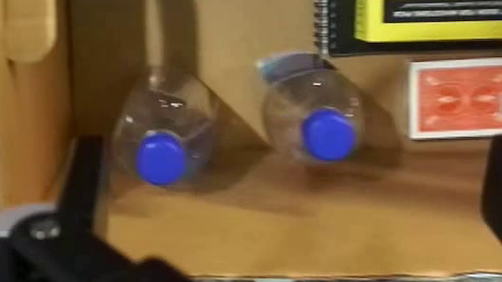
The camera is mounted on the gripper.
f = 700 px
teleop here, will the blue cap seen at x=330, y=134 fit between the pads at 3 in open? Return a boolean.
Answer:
True
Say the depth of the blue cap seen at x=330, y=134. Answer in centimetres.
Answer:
41.4
